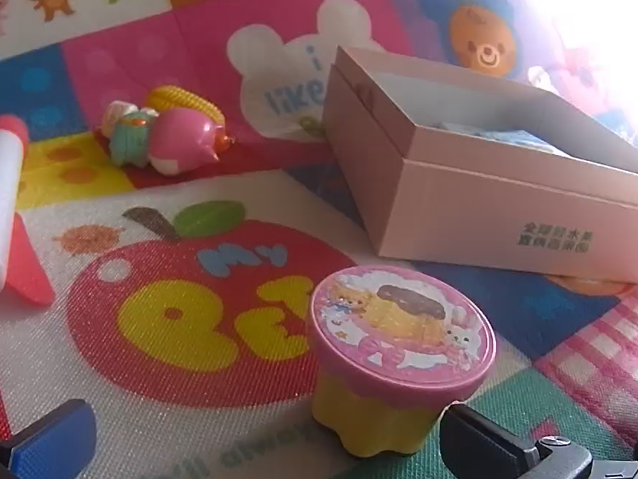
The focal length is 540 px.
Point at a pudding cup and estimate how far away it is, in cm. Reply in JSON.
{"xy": [397, 357], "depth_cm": 13.5}
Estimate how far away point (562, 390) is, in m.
0.195
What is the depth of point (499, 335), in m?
0.221
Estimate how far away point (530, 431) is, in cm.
17.5
